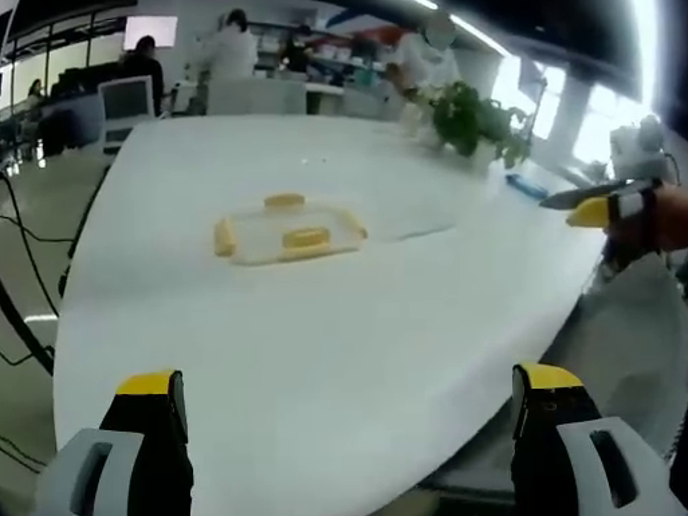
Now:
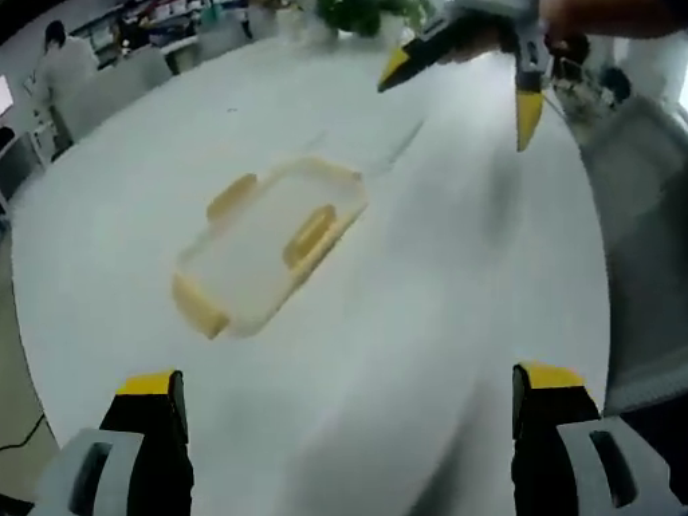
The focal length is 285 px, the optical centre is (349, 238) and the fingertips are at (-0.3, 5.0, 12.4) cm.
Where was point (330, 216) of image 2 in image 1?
[324, 236]
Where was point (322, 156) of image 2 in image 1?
[354, 213]
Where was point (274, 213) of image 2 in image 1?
[300, 224]
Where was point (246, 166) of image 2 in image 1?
[303, 191]
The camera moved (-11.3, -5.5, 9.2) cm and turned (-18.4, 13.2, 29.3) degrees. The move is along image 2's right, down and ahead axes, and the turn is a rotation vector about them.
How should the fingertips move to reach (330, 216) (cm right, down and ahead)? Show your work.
In image 1: (324, 236)
Lens distortion: small
Corrected for the turn = (324, 236) rotated by (18.4, -13.2, -29.3) degrees = (233, 174)
Disparity in x = 233 - 330 = -97 px
Pixels from centre = 233 - 349 = -116 px
Depth = (focal length * move right - pixels from centre * move ahead) / disparity = (285 * (-11.3) - (-116) * 9.2) / (-97) = (-3220.5 - (-1067.2)) / (-97) = -2153.3 / (-97) = 22.2 cm
Right of the camera = (x - centre x) * depth / focal length = (330 - 349) * 22.2 / 285 = -1.5 cm
Down from the camera = (y - centre y) * depth / focal length = (216 - 238) * 22.2 / 285 = -1.7 cm
Offset = (right, down, depth) - fingertips = (-1.5, -1.7, 22.2) - (-0.3, 5.0, 12.4) = (-1.2, -6.7, 9.8) cm
Between the fingers? no
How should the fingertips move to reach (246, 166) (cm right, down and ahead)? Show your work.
In image 1: (303, 191)
Lens distortion: too large to triangulate
Depth ≈ 31.7 cm
Right of the camera ≈ -12.3 cm
Down from the camera ≈ -8.5 cm
Offset = (right, down, depth) - fingertips = (-12.3, -8.5, 31.7) - (-0.3, 5.0, 12.4) = (-12.0, -13.5, 19.3) cm
Between the fingers? no
